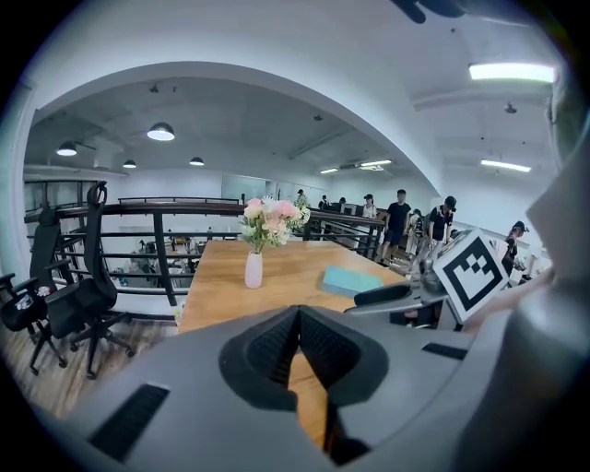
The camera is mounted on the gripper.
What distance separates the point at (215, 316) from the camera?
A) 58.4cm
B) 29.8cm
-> B
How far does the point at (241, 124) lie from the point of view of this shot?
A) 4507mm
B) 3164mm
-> B
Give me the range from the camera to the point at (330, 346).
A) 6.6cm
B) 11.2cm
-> A
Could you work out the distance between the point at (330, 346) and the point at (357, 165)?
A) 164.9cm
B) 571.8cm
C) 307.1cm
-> B
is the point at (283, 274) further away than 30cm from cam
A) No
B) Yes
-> B
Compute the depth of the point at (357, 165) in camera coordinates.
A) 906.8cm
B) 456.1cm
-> B
